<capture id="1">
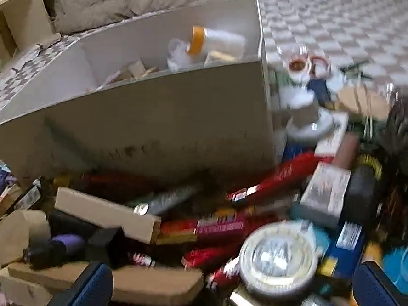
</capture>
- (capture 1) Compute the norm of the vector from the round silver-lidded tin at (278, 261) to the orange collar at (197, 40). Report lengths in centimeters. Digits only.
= 31.0
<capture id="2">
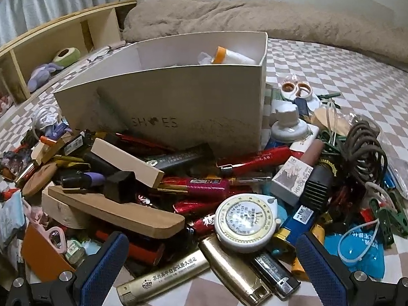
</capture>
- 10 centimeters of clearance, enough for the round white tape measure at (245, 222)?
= yep
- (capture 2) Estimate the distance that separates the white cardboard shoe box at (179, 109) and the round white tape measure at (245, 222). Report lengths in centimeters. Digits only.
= 13.1
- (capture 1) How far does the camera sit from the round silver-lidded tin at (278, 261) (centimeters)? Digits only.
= 17.4
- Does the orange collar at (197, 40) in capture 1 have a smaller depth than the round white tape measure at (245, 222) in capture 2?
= nope
